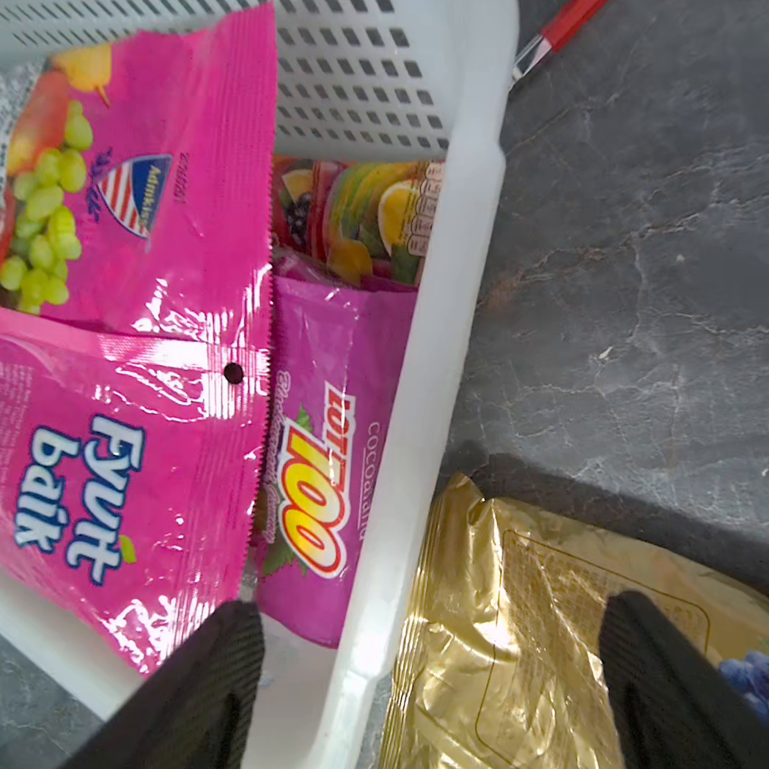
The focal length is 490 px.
Image up/down needed from the gripper axis for the magenta bag near 341,329 = up
gap fingertips the fruit-printed bag near 67,446 = 16.3 cm
in-plane offset from the tool axis to the white basket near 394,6 = left: 1.3 cm / up: 11.2 cm
